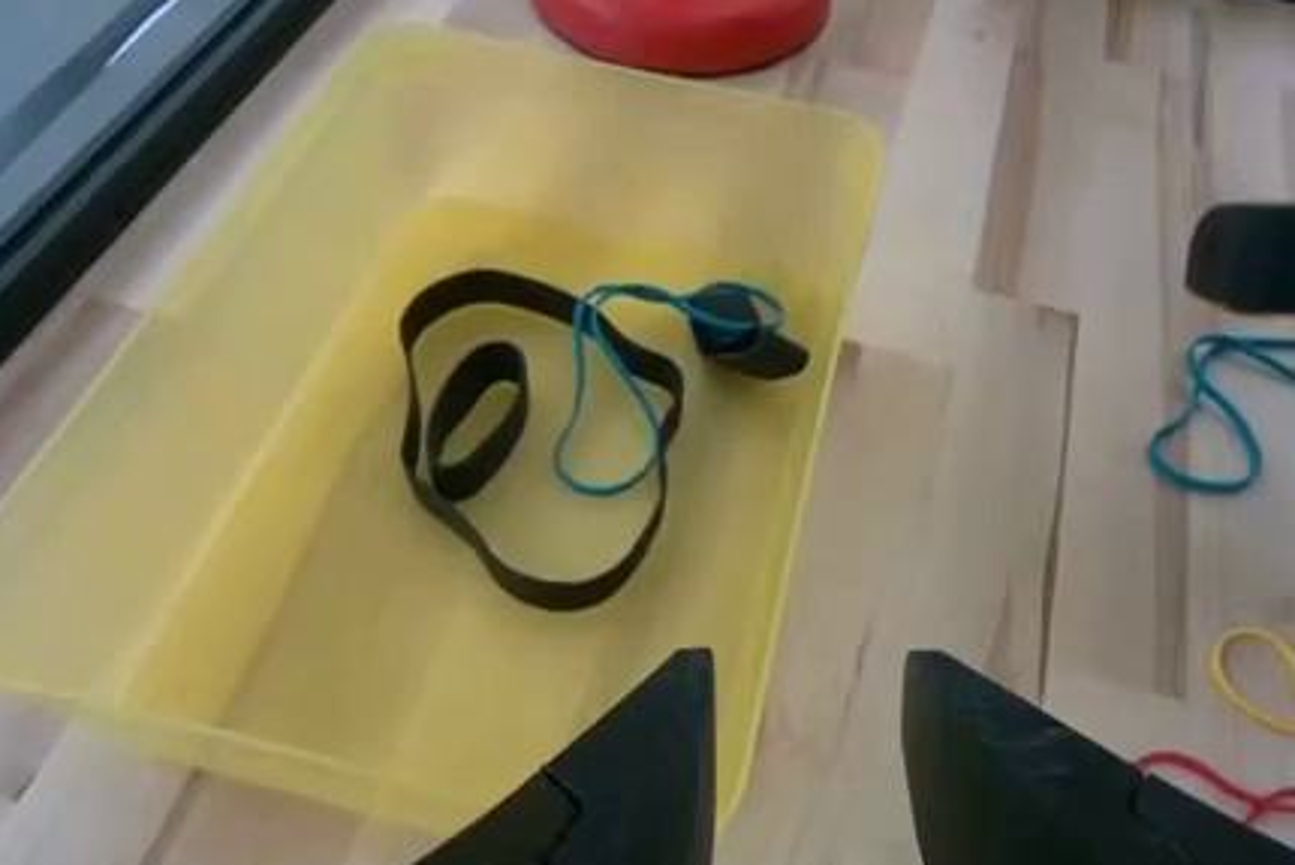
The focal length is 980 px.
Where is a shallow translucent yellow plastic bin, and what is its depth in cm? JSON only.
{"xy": [212, 586], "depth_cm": 29.1}
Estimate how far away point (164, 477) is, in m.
0.28
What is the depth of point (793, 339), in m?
0.36
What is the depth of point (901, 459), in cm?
33.8
